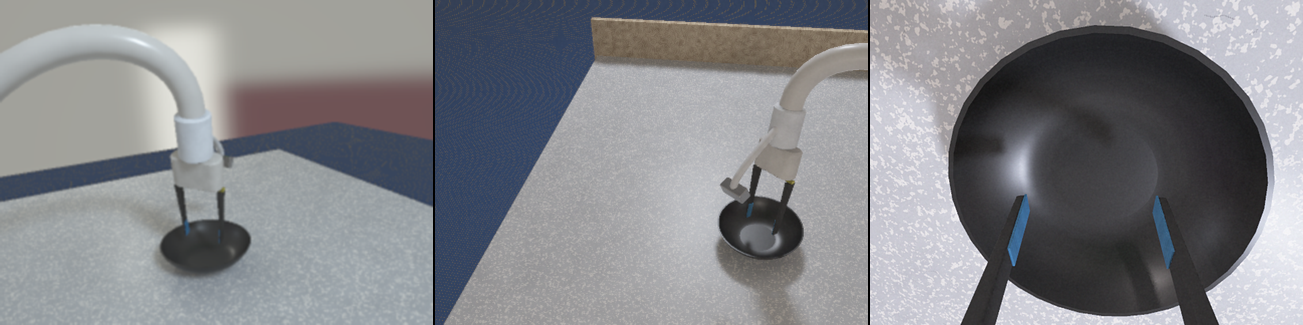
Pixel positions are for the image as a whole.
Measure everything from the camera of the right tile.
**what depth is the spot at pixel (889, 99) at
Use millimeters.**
Roughly 182 mm.

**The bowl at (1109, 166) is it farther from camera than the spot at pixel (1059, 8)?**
Yes

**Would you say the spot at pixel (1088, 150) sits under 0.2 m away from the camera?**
Yes

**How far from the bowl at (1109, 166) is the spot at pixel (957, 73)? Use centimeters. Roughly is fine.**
About 12 cm.

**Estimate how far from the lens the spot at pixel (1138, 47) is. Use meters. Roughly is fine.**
Approximately 0.12 m.

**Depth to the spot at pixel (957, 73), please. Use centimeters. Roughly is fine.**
Somewhere near 17 cm.

